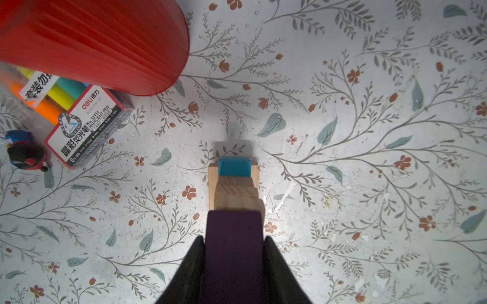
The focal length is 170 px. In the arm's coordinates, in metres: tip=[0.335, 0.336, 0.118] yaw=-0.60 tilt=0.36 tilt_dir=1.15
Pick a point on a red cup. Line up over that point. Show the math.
Red cup: at (115, 44)
Spot straight below the gripper: (232, 245)
Gap right in the picture ≈ -0.069 m
Gap up in the picture ≈ 0.106 m
Picture right, in the arm's axes = (cos(yaw), sin(yaw)) = (cos(-0.60), sin(-0.60)) = (0.825, -0.565)
Picture up, in the arm's axes = (-sin(yaw), cos(yaw)) = (0.565, 0.825)
Move = gap right * picture right + gap up * picture up = -0.069 * (0.825, -0.565) + 0.106 * (0.565, 0.825) = (0.003, 0.126) m
New position = tip + move = (0.335, 0.336) + (0.003, 0.126) = (0.338, 0.462) m
Length of the move = sqrt(0.003^2 + 0.126^2) = 0.126 m
Lined up already (within 0.02 m)? 0.126 >= 0.02, so no
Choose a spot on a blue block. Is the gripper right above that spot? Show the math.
Blue block: at (232, 166)
Spot straight below the gripper: (232, 245)
Gap right in the picture ≈ -0.005 m
Gap up in the picture ≈ 0.029 m
Picture right, in the arm's axes = (cos(yaw), sin(yaw)) = (cos(-0.60), sin(-0.60)) = (0.825, -0.565)
Picture up, in the arm's axes = (-sin(yaw), cos(yaw)) = (0.565, 0.825)
Move = gap right * picture right + gap up * picture up = -0.005 * (0.825, -0.565) + 0.029 * (0.565, 0.825) = (0.012, 0.027) m
New position = tip + move = (0.335, 0.336) + (0.012, 0.027) = (0.347, 0.363) m
Length of the move = sqrt(0.012^2 + 0.027^2) = 0.030 m
Lined up (within 0.02 m)? 0.030 >= 0.02, so no
